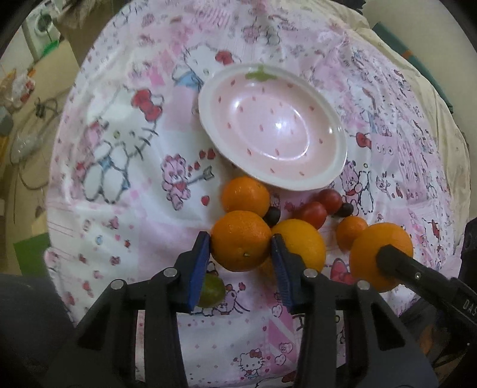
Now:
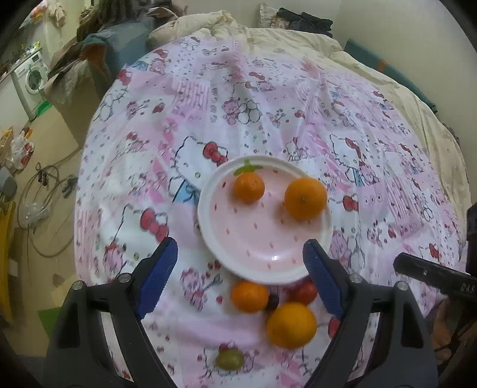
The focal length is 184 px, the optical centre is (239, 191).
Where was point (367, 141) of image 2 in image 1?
[383, 101]
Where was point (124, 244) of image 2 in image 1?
[107, 121]
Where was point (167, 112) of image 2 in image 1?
[185, 23]
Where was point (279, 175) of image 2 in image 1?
[293, 90]
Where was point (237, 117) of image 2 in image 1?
[255, 39]
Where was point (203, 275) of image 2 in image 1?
[191, 165]
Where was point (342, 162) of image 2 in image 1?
[357, 104]
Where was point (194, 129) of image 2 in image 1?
[209, 39]
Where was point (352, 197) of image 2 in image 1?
[366, 135]
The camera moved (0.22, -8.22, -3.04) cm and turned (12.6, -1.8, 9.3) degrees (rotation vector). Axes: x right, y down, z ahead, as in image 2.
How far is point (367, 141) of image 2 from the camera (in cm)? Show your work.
Match in image 1: (383, 101)
Lens distortion: too large to triangulate
Depth by eye ≈ 38.7 cm
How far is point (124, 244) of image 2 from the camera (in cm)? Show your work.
Match in image 1: (107, 121)
Lens distortion: too large to triangulate
Depth by eye ≈ 19.2 cm
